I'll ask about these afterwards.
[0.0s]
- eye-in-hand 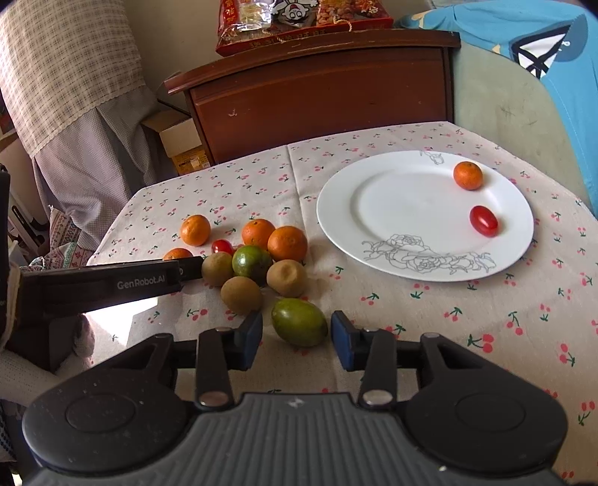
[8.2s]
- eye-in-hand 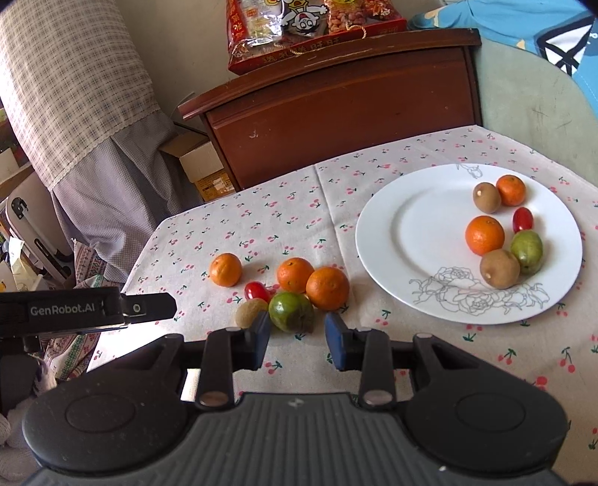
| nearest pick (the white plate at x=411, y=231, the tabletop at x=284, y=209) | white plate |
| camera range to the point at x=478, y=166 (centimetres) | 24.5 |
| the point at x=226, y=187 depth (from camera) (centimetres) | 61.7 |
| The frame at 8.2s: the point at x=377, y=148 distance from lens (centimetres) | 38.6 |
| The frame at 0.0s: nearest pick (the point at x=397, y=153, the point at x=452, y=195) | point at x=452, y=195 |
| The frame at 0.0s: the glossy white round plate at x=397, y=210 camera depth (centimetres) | 23.8 |
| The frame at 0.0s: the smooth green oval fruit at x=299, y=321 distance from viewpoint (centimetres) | 15.2 |
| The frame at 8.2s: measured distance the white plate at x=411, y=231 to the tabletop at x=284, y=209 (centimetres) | 16.4 |
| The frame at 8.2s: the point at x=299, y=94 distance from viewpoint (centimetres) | 36.4 |
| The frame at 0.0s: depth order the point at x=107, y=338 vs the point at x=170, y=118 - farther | point at x=170, y=118 |
